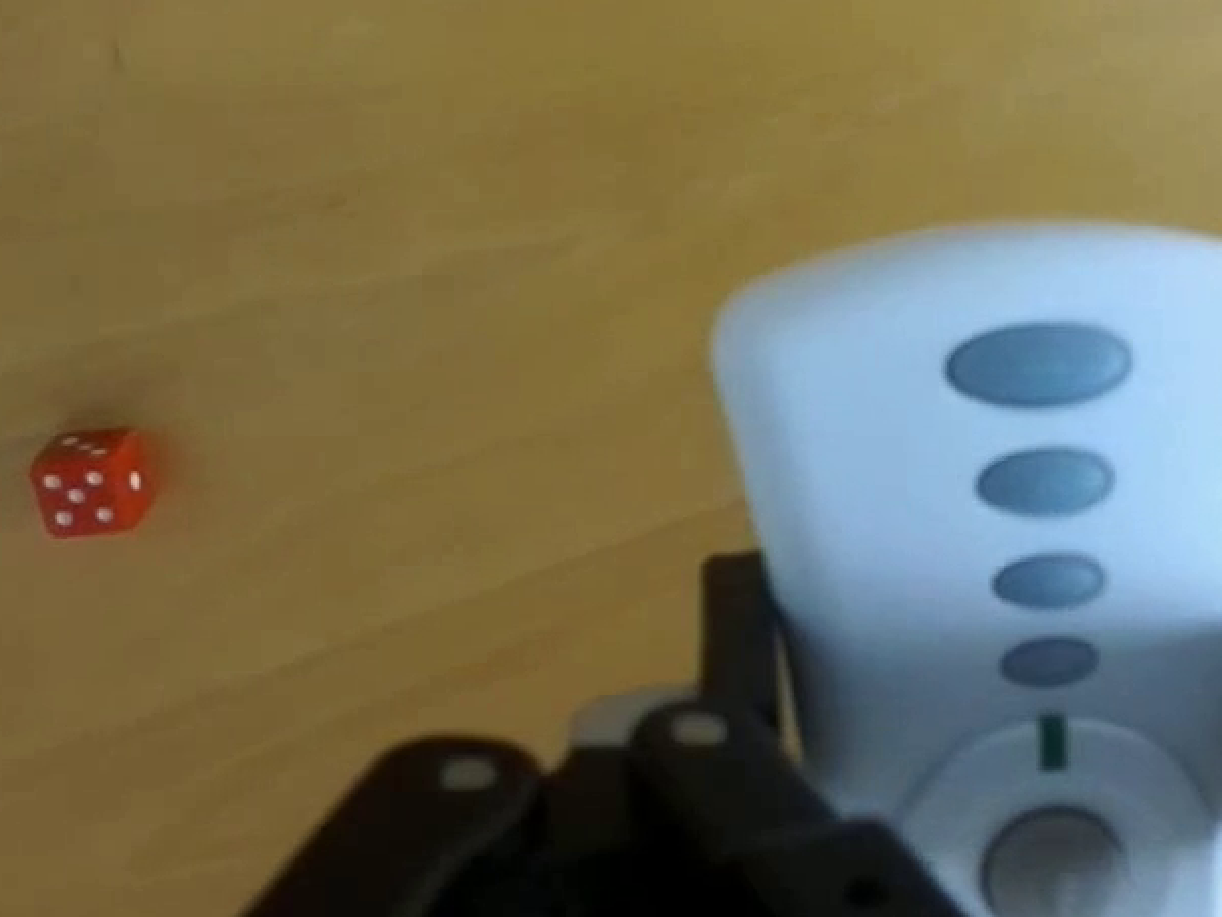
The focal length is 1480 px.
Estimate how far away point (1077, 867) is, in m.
0.151
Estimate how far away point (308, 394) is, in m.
0.280
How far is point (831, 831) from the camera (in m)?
0.102
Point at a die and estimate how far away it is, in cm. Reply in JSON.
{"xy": [93, 485], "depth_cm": 26.8}
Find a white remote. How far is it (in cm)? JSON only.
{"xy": [1037, 538], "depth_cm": 14.3}
